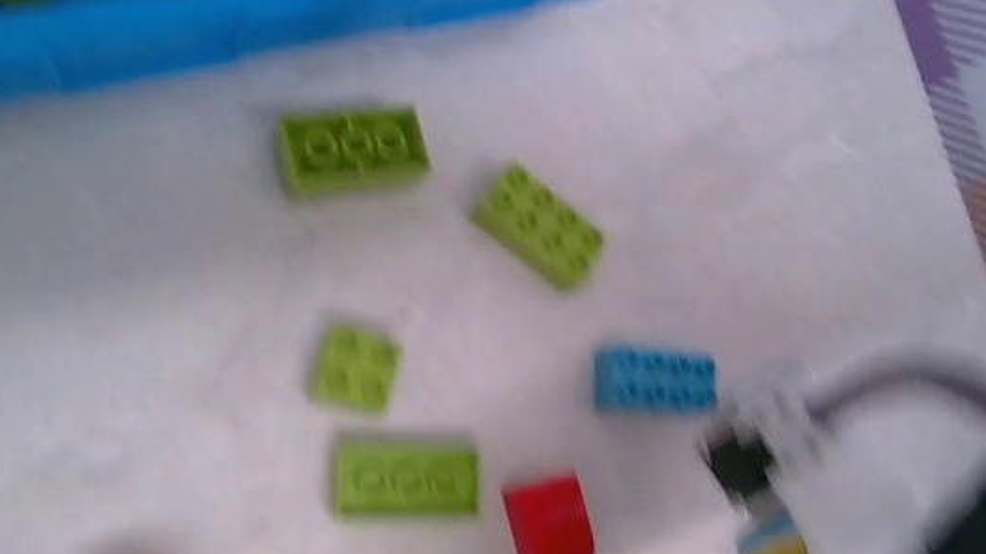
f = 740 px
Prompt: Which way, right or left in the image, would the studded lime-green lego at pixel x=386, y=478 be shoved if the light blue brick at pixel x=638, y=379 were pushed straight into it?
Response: left

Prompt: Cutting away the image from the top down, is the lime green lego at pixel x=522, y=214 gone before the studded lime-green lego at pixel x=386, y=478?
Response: yes

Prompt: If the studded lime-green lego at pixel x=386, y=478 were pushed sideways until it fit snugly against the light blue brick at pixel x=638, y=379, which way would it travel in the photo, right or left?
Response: right

